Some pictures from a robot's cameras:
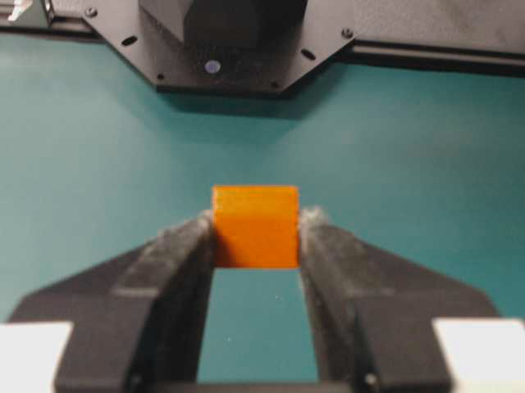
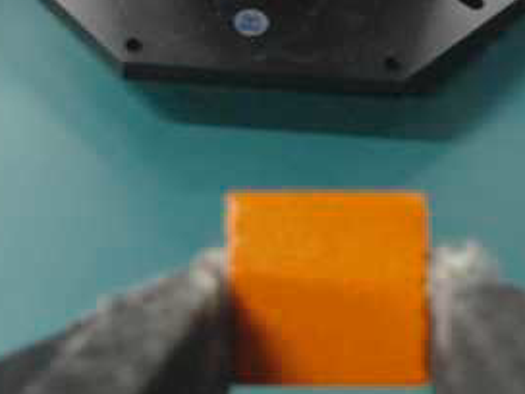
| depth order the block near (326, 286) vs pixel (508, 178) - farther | Pixel (508, 178) |
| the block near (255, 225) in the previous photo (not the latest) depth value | 15.1 cm |
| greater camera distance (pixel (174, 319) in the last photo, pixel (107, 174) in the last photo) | Pixel (107, 174) in the last photo |
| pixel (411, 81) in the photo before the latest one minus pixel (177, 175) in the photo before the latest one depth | 5.4 cm |
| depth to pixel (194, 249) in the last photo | 34.4 cm |
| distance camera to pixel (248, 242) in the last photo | 15.2 cm |
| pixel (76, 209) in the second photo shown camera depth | 34.9 cm |
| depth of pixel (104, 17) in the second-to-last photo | 35.2 cm |
